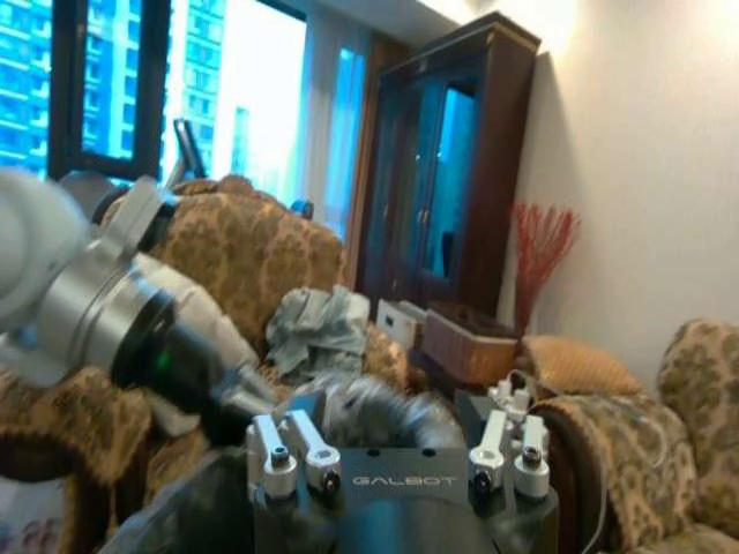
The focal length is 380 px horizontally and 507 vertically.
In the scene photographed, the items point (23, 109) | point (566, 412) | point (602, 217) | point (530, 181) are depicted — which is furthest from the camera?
point (23, 109)

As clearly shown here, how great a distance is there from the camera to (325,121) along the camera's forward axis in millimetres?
3722

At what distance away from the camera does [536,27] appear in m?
2.543

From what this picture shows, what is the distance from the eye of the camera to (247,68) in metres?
3.470

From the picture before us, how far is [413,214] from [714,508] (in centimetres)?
216.1

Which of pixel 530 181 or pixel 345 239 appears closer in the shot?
pixel 530 181

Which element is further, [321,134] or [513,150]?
[321,134]

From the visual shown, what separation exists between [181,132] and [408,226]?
1.727 meters

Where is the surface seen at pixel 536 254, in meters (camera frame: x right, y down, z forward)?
(0.973, -0.125, 2.242)

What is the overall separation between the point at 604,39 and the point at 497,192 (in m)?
0.857

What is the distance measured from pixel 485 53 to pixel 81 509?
253.7 cm

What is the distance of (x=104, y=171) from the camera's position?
3.191 m

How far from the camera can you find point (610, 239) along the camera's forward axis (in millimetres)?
2028

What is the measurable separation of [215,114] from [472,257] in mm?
2525

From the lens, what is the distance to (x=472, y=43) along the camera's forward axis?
2.465 meters

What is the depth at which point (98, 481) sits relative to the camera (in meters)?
0.867

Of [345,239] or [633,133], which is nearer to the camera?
[633,133]

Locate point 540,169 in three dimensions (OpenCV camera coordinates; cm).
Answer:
(109.2, -55.6, 244.5)

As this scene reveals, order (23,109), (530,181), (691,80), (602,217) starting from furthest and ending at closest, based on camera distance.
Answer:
1. (23,109)
2. (530,181)
3. (602,217)
4. (691,80)

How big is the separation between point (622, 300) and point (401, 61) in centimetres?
230.2

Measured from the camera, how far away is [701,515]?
1.308 metres

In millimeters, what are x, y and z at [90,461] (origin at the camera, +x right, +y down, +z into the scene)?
(-649, 307, 846)

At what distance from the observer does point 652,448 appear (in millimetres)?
1280
